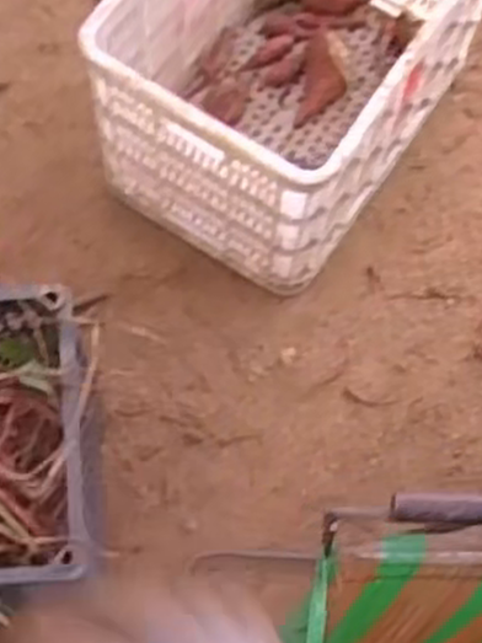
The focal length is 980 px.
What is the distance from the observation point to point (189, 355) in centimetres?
141.8

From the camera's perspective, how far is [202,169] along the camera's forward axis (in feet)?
4.314

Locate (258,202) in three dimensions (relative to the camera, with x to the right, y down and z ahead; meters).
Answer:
(0.022, -0.148, 1.301)

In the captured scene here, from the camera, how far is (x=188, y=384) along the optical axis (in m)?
1.396

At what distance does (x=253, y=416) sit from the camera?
137.6 centimetres

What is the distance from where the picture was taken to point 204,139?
1.232 meters

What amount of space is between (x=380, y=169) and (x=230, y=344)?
0.335m

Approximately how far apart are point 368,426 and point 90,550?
504 mm

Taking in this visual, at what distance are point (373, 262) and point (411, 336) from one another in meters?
0.124

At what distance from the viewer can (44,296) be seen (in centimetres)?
112.8

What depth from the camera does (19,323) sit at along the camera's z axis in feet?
3.919

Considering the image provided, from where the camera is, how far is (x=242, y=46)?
1611 millimetres

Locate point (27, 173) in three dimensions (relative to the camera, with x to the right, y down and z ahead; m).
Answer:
(-0.319, -0.214, 1.513)

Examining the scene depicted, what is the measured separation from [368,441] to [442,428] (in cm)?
10.9

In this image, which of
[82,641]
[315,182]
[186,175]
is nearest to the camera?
[82,641]

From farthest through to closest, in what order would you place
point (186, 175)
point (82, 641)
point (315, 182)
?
point (186, 175), point (315, 182), point (82, 641)

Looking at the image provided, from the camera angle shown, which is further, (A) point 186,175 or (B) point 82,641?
(A) point 186,175

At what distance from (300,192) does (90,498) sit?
0.488 m

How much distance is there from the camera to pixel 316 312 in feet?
4.755

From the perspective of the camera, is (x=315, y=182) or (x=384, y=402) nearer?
(x=315, y=182)

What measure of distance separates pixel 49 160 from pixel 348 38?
1.656 ft

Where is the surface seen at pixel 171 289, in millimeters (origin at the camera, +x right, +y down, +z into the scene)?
(-102, -43, 1453)
